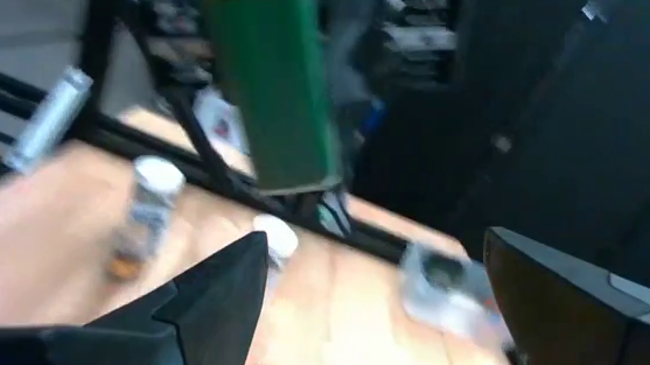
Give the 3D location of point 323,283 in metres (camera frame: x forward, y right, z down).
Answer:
(0.545, -0.001, 0.146)

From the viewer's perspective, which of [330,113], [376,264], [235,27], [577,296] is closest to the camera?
[577,296]

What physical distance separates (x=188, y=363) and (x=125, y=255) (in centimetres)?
37.8

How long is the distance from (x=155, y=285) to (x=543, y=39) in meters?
1.25

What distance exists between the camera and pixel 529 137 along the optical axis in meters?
1.19

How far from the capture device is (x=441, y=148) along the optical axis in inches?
52.72

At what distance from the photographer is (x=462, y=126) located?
1.29m

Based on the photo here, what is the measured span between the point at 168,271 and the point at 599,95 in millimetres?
1252

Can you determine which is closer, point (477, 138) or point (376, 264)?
point (376, 264)

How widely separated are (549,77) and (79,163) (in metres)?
1.23

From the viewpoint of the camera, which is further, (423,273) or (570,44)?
(570,44)

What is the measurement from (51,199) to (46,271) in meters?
0.11

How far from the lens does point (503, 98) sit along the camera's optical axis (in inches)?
47.85

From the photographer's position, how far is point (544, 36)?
44.54 inches

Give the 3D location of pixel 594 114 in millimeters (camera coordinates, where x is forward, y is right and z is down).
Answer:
(1119, 823, -206)

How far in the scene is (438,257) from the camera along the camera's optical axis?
584 mm

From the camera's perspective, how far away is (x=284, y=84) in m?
0.14

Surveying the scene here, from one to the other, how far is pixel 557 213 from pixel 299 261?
107.4 centimetres

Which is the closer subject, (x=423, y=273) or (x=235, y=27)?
(x=235, y=27)

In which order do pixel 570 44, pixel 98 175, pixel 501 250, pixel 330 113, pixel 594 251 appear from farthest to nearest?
pixel 594 251, pixel 570 44, pixel 98 175, pixel 330 113, pixel 501 250

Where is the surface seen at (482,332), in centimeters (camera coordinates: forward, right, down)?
(54.9, 23.2, 22.2)

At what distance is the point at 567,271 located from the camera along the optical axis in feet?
0.25

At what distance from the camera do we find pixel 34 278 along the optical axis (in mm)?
366
